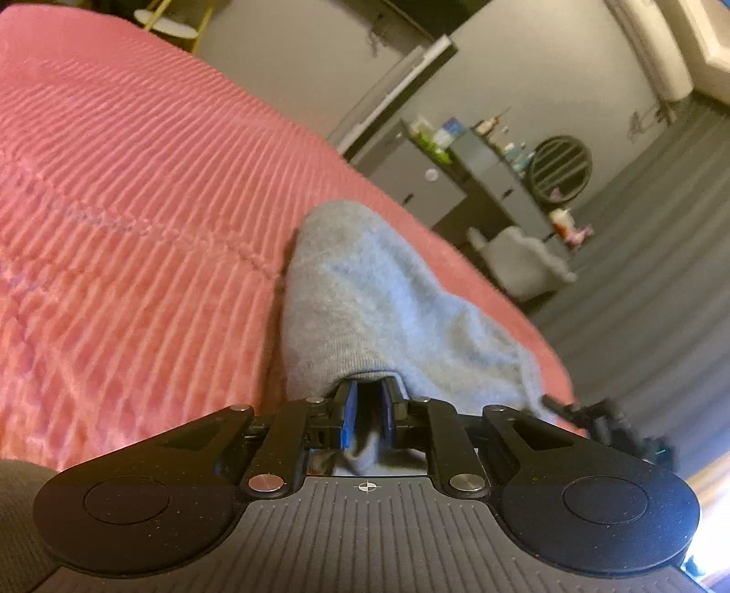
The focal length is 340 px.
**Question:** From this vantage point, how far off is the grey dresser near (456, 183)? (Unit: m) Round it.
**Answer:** 1.40 m.

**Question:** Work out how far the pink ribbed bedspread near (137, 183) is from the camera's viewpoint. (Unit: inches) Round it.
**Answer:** 8 in.

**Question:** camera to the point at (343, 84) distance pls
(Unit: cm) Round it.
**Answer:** 149 cm.

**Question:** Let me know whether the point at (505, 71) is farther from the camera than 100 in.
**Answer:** No.

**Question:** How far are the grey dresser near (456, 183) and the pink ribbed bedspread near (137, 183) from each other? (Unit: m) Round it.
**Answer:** 1.40 m.

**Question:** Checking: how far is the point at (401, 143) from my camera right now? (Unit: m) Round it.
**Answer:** 1.28 m.

